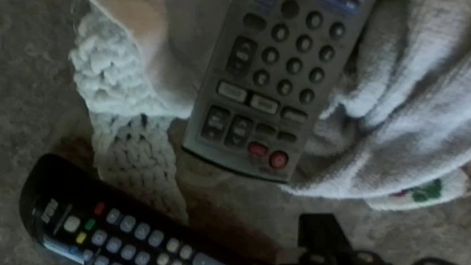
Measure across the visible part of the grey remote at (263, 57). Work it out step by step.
Actual size ≈ 4.6 cm
Edge pixels: (218, 37), (332, 89)
Size in the image = √((332 − 218)² + (89 − 37)²) = 125 px
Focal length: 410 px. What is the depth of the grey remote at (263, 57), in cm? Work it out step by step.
Distance = focal length × actual size ÷ size in the image = 410 × 4.6 ÷ 125 = 15.1 cm
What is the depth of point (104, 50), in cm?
16.3
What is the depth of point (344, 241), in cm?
14.2
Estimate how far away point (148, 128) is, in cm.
21.7
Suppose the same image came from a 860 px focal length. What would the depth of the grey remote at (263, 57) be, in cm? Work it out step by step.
Distance = focal length × actual size ÷ size in the image = 860 × 4.6 ÷ 125 = 31.6 cm
